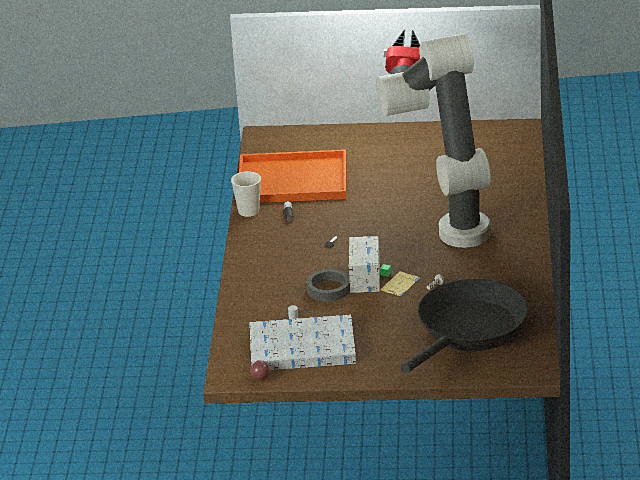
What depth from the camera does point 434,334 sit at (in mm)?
4950

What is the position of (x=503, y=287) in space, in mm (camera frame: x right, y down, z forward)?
(405, 105, 5077)

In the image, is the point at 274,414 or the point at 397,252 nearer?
the point at 397,252

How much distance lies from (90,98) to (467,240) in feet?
8.43

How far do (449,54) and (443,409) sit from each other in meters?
1.30

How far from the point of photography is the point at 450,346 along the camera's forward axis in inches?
194.98

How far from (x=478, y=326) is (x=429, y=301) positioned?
126 millimetres

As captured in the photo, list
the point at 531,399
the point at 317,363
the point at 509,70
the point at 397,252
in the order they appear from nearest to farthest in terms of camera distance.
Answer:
1. the point at 317,363
2. the point at 397,252
3. the point at 509,70
4. the point at 531,399

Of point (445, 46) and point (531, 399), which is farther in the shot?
point (531, 399)

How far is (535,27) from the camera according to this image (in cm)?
565.6

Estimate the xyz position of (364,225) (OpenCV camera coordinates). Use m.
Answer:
(0.104, -0.034, 5.405)

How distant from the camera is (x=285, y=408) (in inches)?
243.21

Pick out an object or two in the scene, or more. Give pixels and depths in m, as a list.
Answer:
- pan (469, 317): 5.048 m
- ball (260, 370): 4.871 m

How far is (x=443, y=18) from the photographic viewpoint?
5.65 meters

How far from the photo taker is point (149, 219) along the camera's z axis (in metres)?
7.04

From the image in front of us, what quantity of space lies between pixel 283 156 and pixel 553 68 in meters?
0.86

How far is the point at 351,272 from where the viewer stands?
513.6cm

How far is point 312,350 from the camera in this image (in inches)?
194.46
